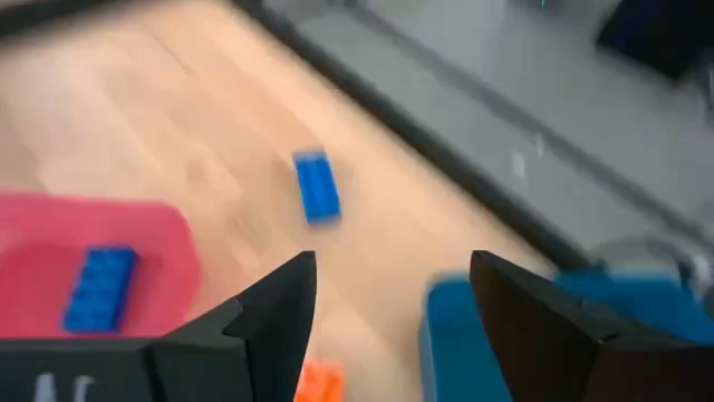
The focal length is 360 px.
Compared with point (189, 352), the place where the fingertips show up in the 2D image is higher.
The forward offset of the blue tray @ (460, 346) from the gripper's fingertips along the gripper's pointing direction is 12 cm.
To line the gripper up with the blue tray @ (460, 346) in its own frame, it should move 7 cm to the right and 14 cm down.
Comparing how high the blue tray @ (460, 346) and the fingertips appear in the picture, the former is lower.
